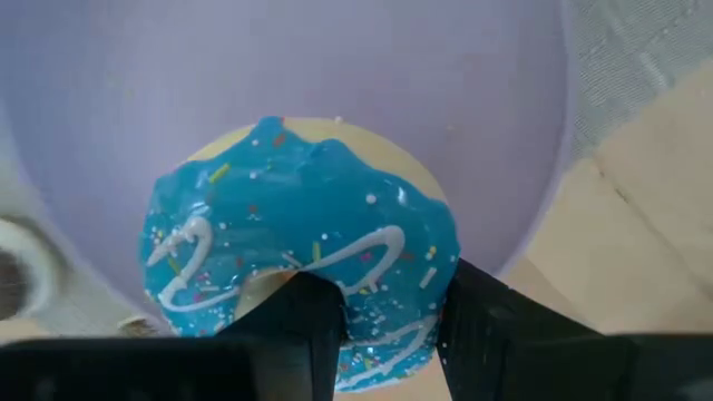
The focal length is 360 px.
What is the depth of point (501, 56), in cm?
12.5
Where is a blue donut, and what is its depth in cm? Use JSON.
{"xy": [301, 262], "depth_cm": 7.4}
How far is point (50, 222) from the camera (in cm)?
14.4
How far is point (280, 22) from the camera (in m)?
0.131
